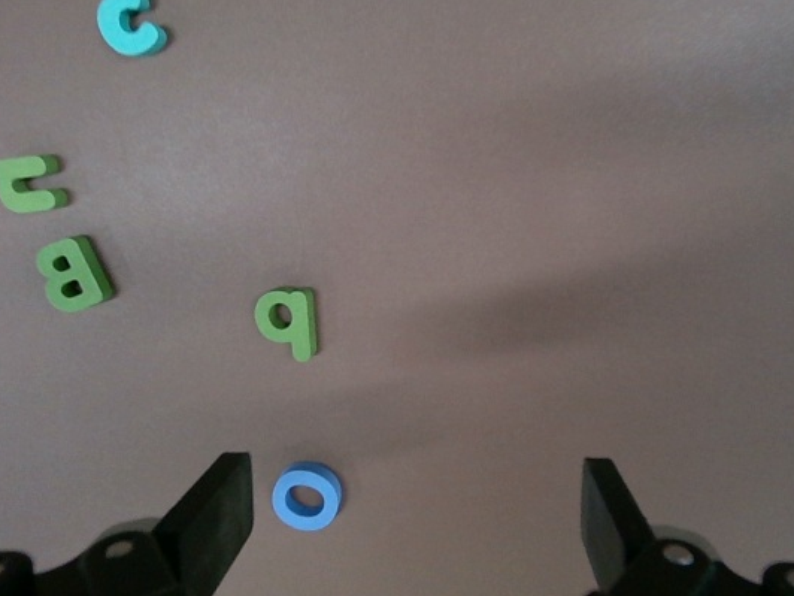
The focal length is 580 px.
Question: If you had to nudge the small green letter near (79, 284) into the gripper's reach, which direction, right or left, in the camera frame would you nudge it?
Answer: right

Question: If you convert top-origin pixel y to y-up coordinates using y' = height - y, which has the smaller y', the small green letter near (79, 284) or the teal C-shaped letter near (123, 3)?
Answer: the small green letter

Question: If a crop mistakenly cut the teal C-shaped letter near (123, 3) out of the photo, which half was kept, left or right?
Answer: right

